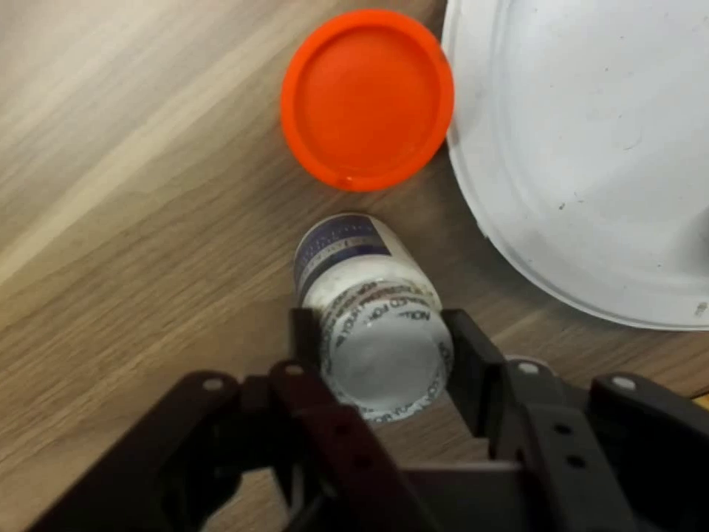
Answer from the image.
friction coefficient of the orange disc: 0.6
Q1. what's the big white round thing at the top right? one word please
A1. plate

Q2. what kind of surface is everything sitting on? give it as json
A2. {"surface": "wood-grain tabletop"}

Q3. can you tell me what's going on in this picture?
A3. a black gripper is around a small white bottle with a sealed top, next to an orange round lid-like disc and a white plate.

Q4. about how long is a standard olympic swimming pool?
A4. 50 metres

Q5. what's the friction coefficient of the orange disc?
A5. 0.6

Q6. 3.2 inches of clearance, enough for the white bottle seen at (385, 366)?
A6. Yes.

